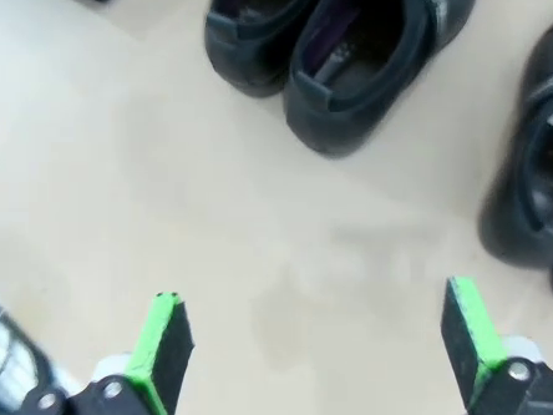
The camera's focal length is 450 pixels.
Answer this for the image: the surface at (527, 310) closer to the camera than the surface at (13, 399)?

Yes.

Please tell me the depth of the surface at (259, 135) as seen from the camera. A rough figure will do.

Approximately 361 millimetres.

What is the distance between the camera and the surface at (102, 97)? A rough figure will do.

Approximately 391 millimetres.

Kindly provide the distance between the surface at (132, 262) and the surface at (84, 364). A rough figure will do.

Approximately 112 millimetres.

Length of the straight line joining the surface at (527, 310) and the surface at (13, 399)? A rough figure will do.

Approximately 660 millimetres.

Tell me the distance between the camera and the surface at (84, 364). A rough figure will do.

Approximately 374 millimetres.

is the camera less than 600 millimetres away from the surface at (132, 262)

Yes.

